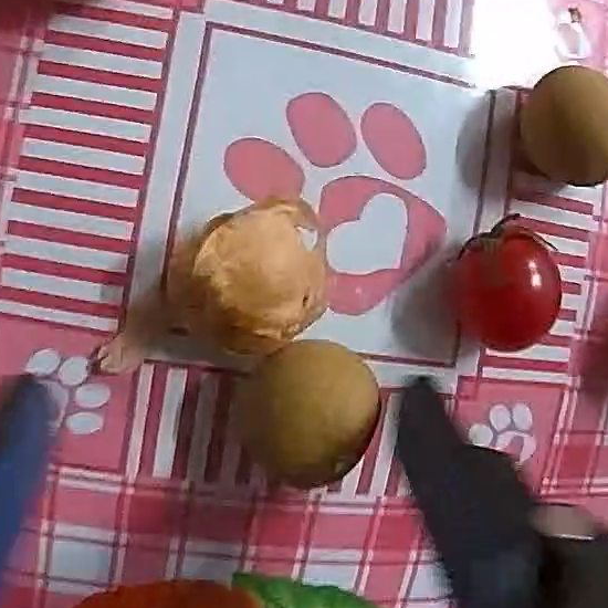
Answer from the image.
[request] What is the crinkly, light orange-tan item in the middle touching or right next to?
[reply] A round brown fruit
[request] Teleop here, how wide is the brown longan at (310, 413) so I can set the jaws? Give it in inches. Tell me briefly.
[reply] About 1.1 inches, judging by the image.
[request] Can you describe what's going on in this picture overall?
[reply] Several small, round food-like items are spread out on a cloth decorated with paw prints, stripes and checks. Dark gripper tips reach in from the lower edges, near one of the round items. Part of something orange and green also peeks in at the bottom.
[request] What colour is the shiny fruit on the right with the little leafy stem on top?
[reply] It is bright red.
